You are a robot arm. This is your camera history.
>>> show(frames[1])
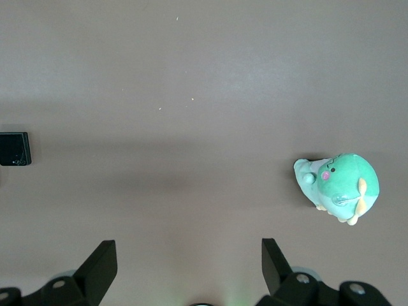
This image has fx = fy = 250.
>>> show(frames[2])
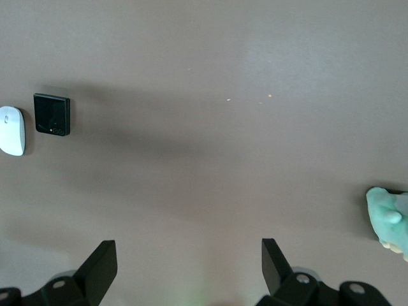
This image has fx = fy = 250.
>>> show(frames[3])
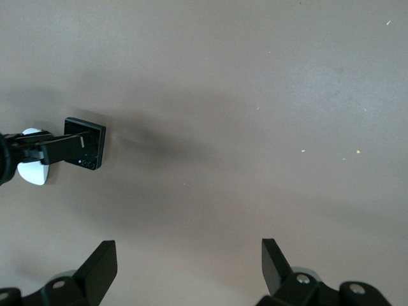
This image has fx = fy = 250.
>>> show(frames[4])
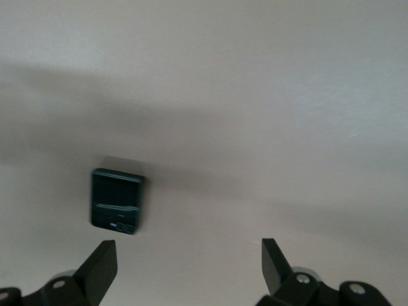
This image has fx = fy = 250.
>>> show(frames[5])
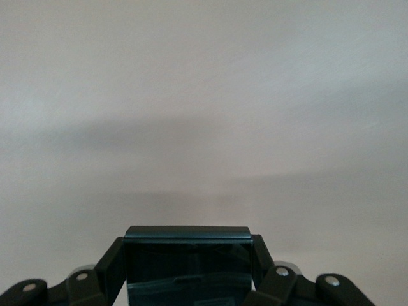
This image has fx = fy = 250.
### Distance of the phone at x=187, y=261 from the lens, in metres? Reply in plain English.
It's about 0.134 meters away.

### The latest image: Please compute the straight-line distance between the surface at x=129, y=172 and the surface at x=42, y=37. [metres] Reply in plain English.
Looks like 0.152 meters.

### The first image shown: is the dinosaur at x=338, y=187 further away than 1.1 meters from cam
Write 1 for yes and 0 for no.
0

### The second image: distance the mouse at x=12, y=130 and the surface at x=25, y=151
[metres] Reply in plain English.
roughly 0.058 meters

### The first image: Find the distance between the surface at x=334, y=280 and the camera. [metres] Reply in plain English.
Looks like 0.666 meters.

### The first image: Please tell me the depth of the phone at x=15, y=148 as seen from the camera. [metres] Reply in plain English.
Around 0.600 meters.

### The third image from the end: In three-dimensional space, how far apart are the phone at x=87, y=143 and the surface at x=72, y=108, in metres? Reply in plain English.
Estimated: 0.071 meters.

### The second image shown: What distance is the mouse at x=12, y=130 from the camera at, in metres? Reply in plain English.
The mouse at x=12, y=130 sits about 0.539 meters away.

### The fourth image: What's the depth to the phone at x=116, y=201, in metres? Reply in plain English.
0.334 meters, roughly.

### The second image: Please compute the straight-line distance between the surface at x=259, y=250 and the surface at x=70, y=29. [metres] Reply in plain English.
Roughly 0.633 meters in a straight line.

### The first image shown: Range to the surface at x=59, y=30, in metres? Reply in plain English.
Looks like 0.561 meters.

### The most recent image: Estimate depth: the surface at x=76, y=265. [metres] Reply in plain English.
Around 0.279 meters.

